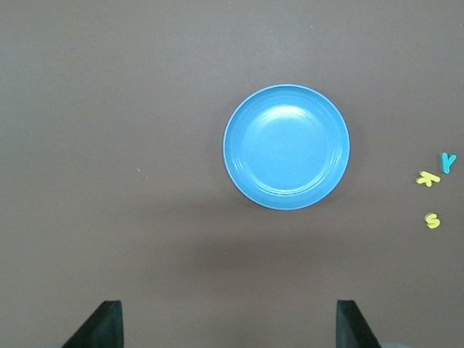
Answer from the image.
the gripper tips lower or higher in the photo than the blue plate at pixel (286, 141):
lower
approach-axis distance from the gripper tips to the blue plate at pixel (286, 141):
43cm
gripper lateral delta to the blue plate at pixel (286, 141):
6cm right
